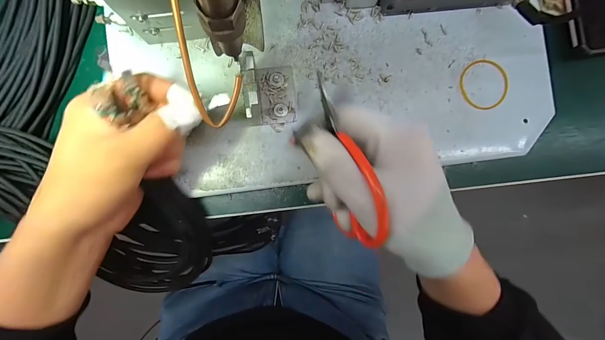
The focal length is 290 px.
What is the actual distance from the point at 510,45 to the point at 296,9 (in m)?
0.204

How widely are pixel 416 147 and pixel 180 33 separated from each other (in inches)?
5.83

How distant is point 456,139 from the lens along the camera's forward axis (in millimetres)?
265

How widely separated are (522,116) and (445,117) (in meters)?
0.075

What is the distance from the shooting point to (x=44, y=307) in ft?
0.617

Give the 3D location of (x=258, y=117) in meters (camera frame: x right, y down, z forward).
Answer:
(-0.039, -0.046, 0.252)

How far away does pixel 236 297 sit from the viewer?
40.9 centimetres

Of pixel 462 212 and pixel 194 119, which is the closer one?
pixel 194 119

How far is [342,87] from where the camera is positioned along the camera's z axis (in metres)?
0.261

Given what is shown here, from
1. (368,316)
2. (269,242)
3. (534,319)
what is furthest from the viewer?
(269,242)

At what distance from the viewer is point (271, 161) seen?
254mm

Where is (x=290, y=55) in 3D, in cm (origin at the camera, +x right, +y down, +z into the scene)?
(-1.1, -10.3, 25.8)

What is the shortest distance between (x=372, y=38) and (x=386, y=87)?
0.155ft

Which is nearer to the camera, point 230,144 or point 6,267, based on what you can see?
point 6,267

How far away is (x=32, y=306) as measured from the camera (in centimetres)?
18.4

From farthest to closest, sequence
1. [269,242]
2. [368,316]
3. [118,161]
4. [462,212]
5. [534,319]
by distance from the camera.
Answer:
[462,212], [269,242], [368,316], [534,319], [118,161]

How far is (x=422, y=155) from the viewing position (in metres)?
0.175

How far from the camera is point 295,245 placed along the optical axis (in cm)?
49.4

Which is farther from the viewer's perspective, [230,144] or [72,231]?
[230,144]

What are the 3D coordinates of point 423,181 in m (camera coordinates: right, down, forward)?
(0.072, 0.007, 0.171)

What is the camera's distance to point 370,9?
0.263 m

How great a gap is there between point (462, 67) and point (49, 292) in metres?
0.369

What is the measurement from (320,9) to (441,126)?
0.507 feet
